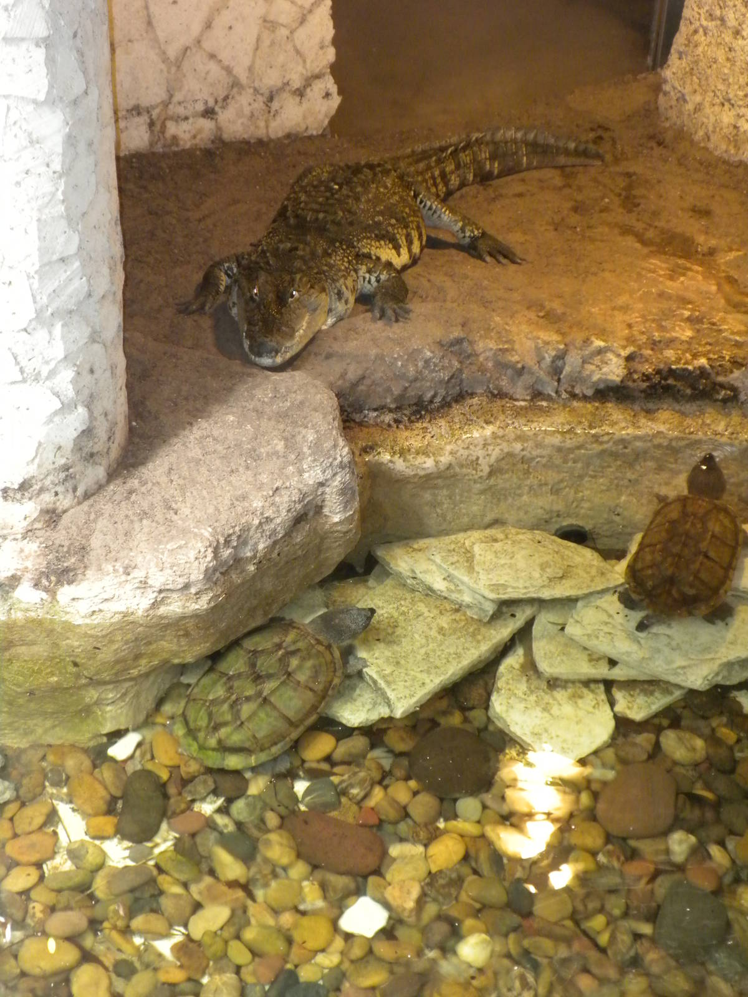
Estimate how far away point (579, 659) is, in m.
2.270
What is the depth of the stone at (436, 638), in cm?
228.4
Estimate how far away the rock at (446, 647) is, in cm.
228.4
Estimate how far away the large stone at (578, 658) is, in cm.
229.0
